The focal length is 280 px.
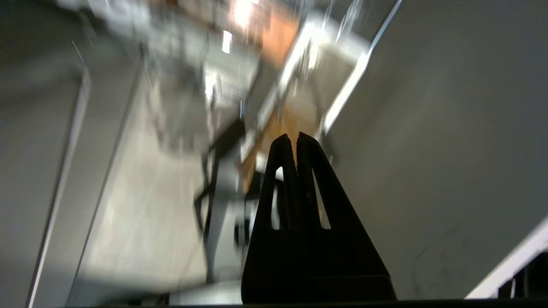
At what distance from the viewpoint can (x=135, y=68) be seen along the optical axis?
0.775 meters

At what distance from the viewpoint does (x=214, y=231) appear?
2.569 ft

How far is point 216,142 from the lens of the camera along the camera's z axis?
34.97 inches
